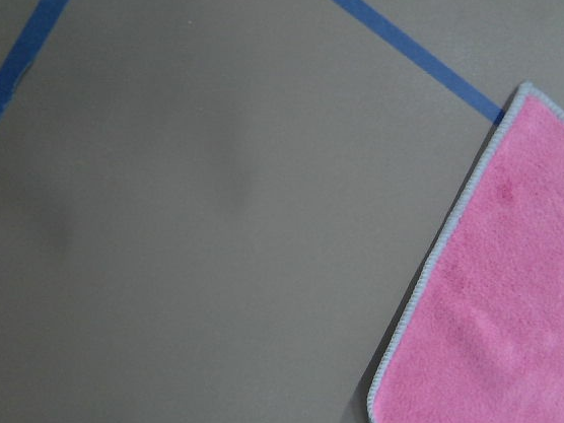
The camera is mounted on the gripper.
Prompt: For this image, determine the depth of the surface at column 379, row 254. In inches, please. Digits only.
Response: 10.9

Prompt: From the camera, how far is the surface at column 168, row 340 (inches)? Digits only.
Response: 9.7

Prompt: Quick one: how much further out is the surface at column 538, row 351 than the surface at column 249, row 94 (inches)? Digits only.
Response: 2.8

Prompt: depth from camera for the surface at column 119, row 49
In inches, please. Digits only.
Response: 8.9

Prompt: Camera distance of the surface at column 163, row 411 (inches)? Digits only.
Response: 9.8

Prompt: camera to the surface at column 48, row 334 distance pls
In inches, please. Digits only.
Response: 9.0

